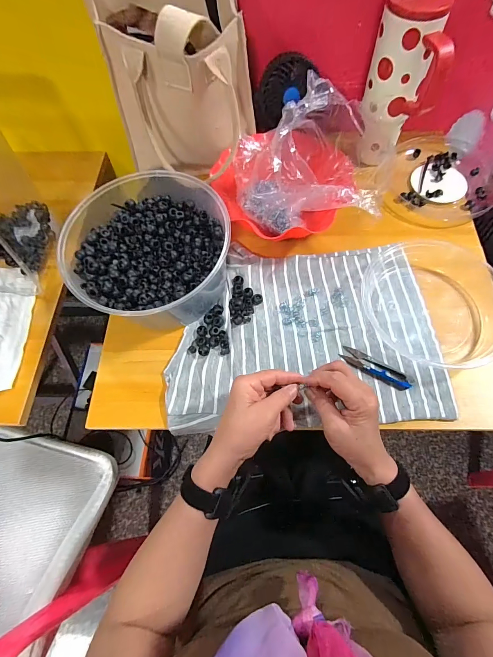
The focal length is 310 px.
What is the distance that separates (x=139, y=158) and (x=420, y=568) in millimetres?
721

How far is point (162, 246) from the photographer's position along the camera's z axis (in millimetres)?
484

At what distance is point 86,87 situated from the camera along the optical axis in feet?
2.204

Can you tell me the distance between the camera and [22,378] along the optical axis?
1.681ft

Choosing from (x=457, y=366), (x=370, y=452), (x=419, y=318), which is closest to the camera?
(x=370, y=452)

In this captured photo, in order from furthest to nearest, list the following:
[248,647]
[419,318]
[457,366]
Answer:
[419,318], [457,366], [248,647]

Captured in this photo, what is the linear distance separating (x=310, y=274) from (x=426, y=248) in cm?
18.9

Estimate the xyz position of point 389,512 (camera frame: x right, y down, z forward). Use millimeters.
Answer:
(163, 209, 328)

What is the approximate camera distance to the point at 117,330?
1.580 ft

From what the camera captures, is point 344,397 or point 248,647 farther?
point 344,397

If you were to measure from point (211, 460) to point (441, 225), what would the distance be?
0.514 metres

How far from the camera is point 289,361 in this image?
437 mm

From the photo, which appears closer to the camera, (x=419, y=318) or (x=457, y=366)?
(x=457, y=366)

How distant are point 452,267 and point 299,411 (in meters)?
0.332

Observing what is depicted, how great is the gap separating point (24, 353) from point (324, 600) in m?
0.553

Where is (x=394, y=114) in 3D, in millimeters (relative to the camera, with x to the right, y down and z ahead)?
(241, -340, 516)

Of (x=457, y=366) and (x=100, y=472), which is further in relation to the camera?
(x=100, y=472)

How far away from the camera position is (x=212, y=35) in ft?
1.369

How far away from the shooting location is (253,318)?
471 millimetres

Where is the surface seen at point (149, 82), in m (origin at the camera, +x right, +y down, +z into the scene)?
(-0.128, -0.329, 0.460)

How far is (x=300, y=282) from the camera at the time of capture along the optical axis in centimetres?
49.4

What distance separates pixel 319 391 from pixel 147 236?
33.4 cm

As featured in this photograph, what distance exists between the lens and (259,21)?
0.545 metres
